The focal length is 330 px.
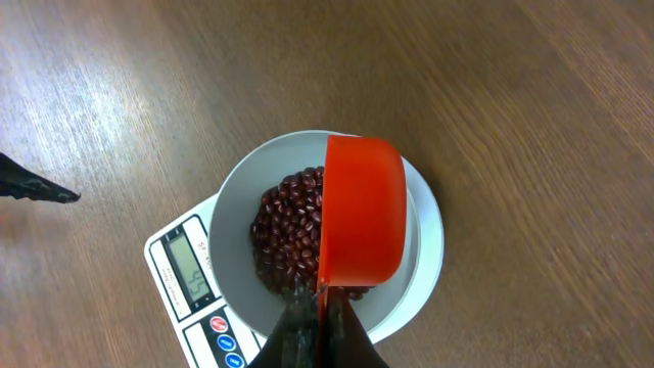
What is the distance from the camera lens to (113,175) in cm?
31.0

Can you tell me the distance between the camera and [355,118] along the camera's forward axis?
0.282 m

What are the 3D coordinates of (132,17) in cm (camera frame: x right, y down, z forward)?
(-19.9, -17.2, 34.1)

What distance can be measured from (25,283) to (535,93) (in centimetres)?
47.8

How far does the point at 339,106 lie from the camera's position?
286mm

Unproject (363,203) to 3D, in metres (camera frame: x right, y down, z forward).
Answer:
(0.012, 0.006, 0.099)

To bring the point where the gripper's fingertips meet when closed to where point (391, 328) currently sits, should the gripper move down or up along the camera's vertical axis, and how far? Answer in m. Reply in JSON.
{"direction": "down", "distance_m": 0.062}

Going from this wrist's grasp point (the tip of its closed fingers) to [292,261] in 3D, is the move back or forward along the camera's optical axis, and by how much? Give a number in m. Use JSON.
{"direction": "forward", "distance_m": 0.121}

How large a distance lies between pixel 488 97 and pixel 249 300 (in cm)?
23.6

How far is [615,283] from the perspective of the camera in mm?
230

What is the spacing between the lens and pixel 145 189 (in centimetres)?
30.2

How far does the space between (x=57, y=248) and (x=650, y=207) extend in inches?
19.25

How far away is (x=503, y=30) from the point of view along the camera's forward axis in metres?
0.276

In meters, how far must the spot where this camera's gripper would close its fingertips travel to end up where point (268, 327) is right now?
0.104

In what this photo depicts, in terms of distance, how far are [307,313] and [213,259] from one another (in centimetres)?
13.2

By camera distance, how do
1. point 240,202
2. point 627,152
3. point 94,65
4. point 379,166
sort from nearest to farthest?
1. point 379,166
2. point 240,202
3. point 627,152
4. point 94,65

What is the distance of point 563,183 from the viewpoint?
0.247 metres

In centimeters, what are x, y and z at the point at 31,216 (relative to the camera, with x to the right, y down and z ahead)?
(-28.3, 3.2, 31.7)

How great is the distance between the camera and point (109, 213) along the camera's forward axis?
0.303m

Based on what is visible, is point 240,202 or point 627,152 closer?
point 240,202

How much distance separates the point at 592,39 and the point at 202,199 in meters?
0.348

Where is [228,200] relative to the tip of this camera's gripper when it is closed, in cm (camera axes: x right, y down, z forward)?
(-5.9, -2.4, 10.9)

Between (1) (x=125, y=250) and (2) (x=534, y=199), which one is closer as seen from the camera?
(2) (x=534, y=199)

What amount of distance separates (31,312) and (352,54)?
372 mm

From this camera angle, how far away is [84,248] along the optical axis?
30.2 centimetres

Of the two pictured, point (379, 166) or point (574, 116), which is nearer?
point (379, 166)

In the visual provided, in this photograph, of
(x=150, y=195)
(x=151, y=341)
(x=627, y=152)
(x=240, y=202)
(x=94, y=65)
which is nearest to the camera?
(x=240, y=202)
